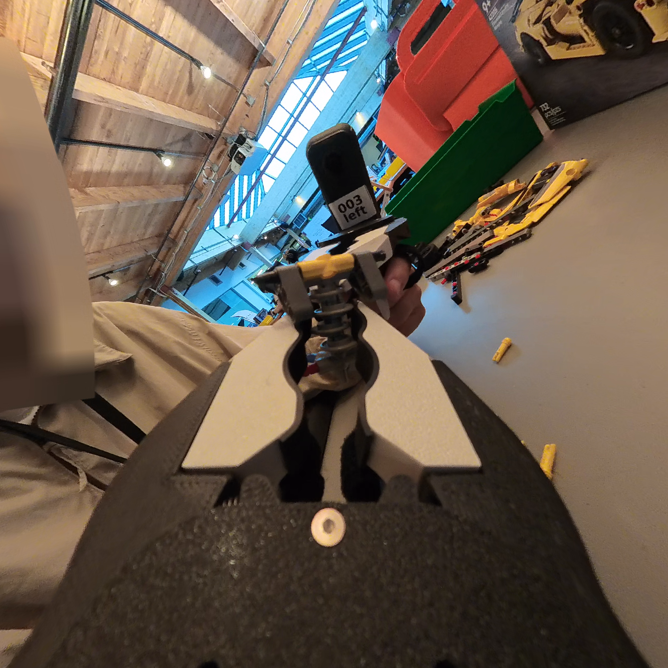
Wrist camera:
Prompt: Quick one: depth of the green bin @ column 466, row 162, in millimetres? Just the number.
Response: 488

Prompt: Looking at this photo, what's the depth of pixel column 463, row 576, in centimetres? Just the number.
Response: 4.4

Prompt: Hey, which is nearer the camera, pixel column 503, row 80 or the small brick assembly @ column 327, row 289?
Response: small brick assembly @ column 327, row 289

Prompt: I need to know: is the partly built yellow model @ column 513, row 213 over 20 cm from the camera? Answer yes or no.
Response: Yes

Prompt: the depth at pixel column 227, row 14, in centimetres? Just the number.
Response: 295.4

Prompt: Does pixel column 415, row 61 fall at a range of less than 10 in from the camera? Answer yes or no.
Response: No

